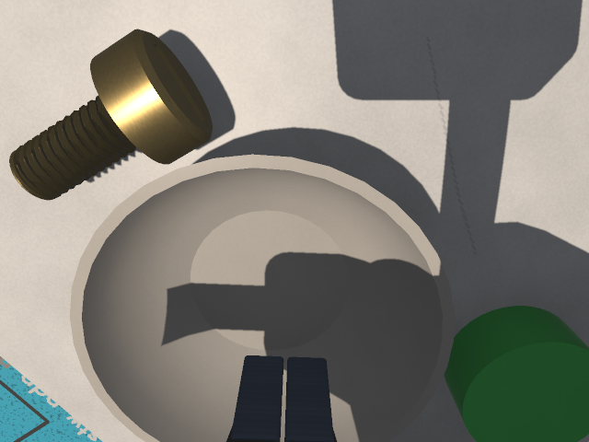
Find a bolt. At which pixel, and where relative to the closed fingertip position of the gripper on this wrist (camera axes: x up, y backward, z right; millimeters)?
[134, 110], offset (63, 19, -32)

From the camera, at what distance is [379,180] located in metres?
0.132

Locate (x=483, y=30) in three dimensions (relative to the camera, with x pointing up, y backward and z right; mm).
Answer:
(51, -116, 51)

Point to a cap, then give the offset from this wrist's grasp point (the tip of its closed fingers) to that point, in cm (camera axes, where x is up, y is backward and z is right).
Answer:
(520, 378), offset (-1.0, -1.9, 7.2)

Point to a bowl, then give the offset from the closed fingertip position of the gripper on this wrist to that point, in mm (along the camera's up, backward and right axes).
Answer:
[259,294], offset (14, -28, -9)

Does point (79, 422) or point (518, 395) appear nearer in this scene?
point (518, 395)

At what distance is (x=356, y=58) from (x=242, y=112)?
0.035 metres

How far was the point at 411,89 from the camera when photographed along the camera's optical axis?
122mm

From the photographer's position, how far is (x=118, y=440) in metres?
0.171

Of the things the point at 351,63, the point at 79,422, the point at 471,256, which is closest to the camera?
the point at 351,63

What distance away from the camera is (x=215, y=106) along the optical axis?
12.4 cm

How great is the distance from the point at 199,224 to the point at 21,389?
0.102m

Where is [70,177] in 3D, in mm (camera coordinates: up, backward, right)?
(11, -111, -57)

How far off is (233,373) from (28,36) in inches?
4.61

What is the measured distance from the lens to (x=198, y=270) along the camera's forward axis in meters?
0.139

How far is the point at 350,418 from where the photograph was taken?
0.134 m

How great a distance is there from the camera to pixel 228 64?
0.120 metres

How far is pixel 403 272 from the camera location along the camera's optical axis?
0.397 ft

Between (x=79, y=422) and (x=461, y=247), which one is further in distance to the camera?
(x=79, y=422)

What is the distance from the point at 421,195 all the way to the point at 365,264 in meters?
0.027
